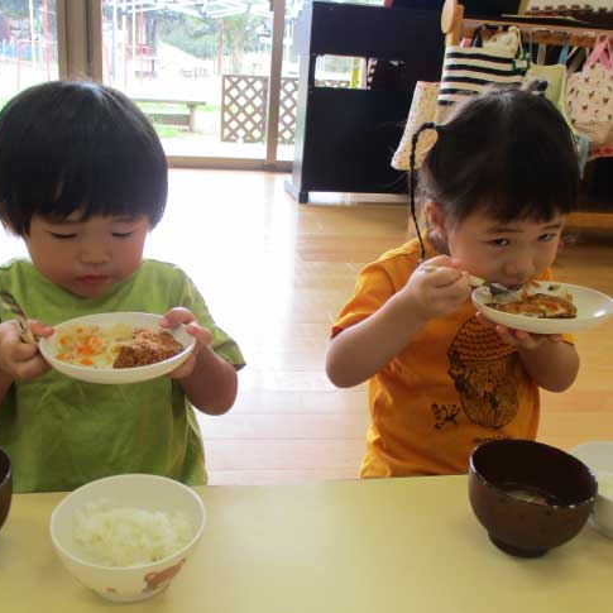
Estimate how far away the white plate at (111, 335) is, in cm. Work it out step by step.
Edges: (40, 353), (195, 341)
Real size ≈ 16.8 cm
Apparent size = √((195 − 40)² + (353 − 341)²) = 155 px
Focal length ≈ 700 px
Distance = focal length × real size / apparent size = 700 × 16.8 / 155 = 75.9 cm
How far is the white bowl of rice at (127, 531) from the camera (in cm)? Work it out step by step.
Edges: (49, 528), (204, 528)
Real size ≈ 14.3 cm
Apparent size = 204 − 49 = 155 px
Distance = focal length × real size / apparent size = 700 × 14.3 / 155 = 64.6 cm
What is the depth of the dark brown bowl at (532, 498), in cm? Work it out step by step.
Edges: (467, 493), (597, 493)
Real size ≈ 13.6 cm
Apparent size = 597 − 467 = 130 px
Distance = focal length × real size / apparent size = 700 × 13.6 / 130 = 73.2 cm
